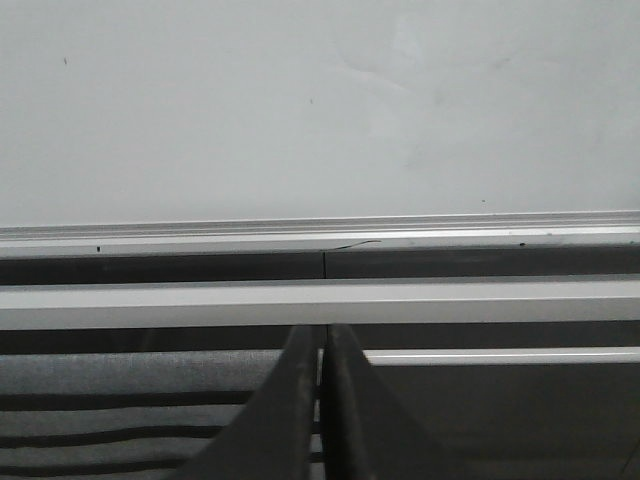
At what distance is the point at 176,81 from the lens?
220 mm

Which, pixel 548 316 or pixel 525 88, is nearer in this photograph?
pixel 525 88

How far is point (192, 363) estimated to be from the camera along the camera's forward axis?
1.026 feet

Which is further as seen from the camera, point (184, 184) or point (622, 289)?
point (622, 289)

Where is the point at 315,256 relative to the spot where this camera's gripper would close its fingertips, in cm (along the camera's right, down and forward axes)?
(-0.2, -1.3, 15.3)

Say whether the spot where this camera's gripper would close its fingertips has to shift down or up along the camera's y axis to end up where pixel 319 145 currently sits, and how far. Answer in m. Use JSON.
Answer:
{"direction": "up", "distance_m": 0.069}

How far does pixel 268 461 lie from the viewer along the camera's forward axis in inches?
2.49

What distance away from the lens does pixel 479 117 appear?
0.740 feet

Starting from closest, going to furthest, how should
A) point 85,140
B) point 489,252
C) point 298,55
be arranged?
point 298,55 → point 85,140 → point 489,252

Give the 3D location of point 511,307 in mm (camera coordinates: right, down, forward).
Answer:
(108, 49, 280)

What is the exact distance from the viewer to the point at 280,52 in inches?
8.35

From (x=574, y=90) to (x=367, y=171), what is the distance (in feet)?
0.318

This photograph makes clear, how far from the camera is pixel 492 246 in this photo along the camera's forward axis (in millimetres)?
260

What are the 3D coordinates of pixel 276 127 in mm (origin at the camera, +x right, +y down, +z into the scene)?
(-21, -43, 231)

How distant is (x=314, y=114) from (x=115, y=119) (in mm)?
92

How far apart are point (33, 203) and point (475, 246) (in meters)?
0.231

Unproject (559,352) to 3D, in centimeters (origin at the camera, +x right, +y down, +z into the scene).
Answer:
(15.0, 8.3, 31.2)

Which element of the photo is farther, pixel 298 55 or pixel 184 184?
pixel 184 184

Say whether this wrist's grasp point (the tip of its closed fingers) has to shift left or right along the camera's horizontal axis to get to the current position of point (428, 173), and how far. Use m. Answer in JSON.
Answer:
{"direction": "right", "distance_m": 0.053}

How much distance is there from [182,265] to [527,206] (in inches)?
7.33

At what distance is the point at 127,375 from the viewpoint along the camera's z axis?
12.53 inches

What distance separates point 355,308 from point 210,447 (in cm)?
21.8

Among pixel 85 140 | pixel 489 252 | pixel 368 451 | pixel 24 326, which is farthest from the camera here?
pixel 24 326

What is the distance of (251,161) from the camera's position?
242 mm

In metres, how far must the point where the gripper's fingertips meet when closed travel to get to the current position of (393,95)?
0.141

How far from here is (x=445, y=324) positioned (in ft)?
0.969

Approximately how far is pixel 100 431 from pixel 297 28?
1.012 feet
